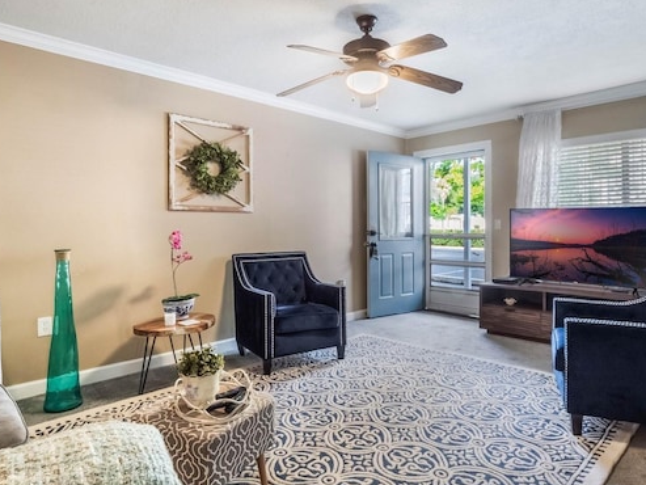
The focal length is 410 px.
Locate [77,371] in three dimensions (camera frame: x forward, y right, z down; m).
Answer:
(2.77, -1.58, 0.83)

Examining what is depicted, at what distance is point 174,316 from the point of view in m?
2.94

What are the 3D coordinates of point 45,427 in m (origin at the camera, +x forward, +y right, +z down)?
(2.43, -1.56, 1.04)

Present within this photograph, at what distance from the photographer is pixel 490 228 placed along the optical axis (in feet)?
15.8

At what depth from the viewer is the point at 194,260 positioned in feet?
11.9

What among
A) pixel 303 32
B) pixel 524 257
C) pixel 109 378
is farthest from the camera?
pixel 524 257

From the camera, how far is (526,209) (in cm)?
416

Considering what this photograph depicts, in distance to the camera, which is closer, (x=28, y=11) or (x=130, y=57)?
(x=28, y=11)

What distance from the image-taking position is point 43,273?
114 inches

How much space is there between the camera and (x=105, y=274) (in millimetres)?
3144

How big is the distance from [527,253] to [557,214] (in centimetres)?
48

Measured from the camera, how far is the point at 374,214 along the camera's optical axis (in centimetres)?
486

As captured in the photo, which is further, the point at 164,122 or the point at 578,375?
the point at 164,122

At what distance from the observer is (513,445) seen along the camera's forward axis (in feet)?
6.98

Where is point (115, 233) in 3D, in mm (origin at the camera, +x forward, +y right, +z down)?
(3182, -1566, -72)

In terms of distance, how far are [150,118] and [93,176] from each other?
0.64 meters

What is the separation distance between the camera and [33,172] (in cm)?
282

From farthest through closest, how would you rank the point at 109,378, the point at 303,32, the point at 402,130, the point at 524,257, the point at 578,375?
1. the point at 402,130
2. the point at 524,257
3. the point at 109,378
4. the point at 303,32
5. the point at 578,375

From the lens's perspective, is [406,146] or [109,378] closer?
[109,378]

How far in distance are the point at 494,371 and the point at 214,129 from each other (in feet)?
10.2

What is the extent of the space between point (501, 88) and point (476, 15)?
1.54 meters

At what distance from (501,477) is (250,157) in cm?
316

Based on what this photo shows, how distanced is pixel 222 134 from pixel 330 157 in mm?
1371
